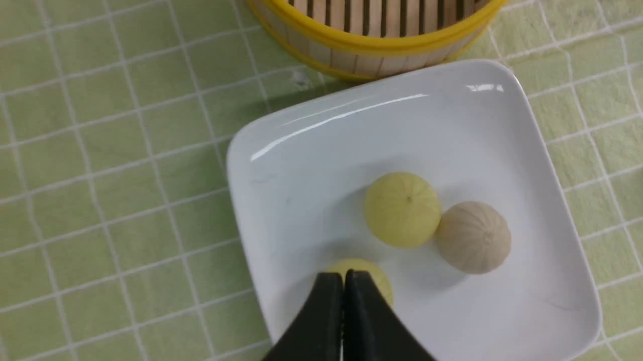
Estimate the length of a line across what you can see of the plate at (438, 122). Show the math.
Real span ≈ 23.8 cm
Opposite edges: (253, 281), (562, 194)
Span in the image = √((562 - 253)² + (281 - 194)²) = 321 px
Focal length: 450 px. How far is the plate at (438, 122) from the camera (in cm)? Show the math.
Depth = focal length × real span / span in the image = 450 × 23.8 / 321 = 33.4 cm
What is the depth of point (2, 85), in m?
0.351
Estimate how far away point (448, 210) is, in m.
0.330
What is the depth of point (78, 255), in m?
0.341
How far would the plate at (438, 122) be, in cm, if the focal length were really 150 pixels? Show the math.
Depth = focal length × real span / span in the image = 150 × 23.8 / 321 = 11.1 cm
